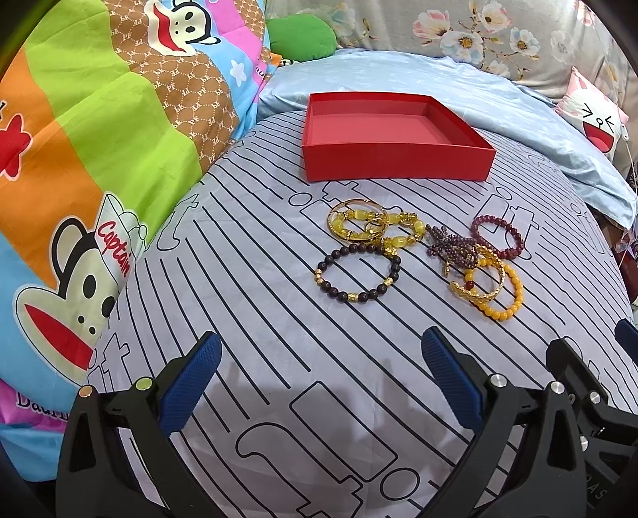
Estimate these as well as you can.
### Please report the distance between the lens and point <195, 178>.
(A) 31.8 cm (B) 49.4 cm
(A) 31.8 cm

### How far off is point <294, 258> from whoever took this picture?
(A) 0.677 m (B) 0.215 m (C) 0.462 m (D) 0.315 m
(B) 0.215 m

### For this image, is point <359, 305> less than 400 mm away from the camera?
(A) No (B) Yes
(B) Yes

